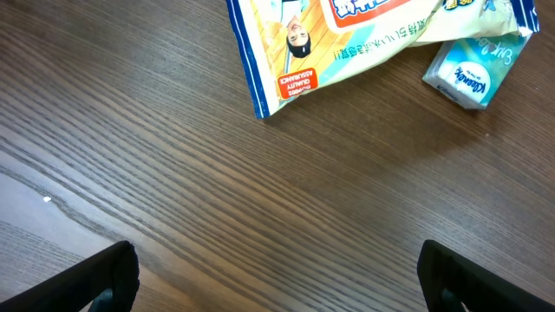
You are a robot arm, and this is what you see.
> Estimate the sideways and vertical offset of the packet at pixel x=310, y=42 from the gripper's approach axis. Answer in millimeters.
To line the gripper up with the packet at pixel x=310, y=42 in its own frame, it should move 24 millimeters to the right and 57 millimeters up.
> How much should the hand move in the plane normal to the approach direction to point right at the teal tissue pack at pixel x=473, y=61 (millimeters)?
Go 156 millimeters to the right and 42 millimeters up.
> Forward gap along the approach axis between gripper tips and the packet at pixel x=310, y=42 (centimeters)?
Roughly 14.5 centimeters.
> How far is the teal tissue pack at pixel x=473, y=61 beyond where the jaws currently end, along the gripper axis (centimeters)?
It's 16.2 centimeters.
